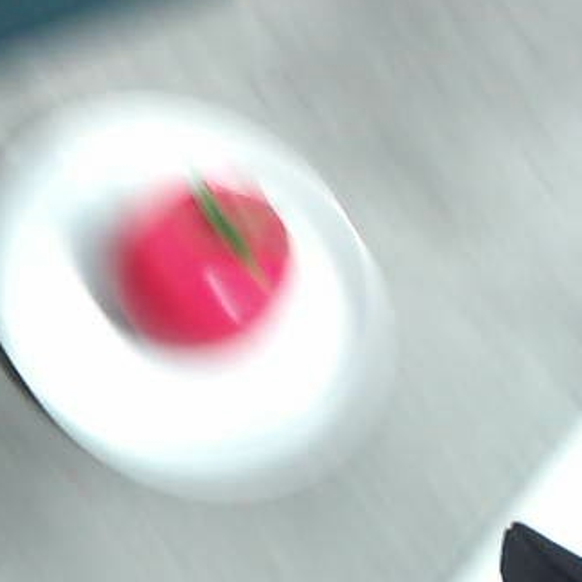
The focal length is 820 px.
1. Where does the plate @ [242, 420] sit, left or right, with respect to the gripper?
right
2. Do you know how far the fingertips are from the tomato (centimetres)? Just the number.
21.9
3. With 10 cm more along my pointing direction, would I still be short of the plate?
Yes.
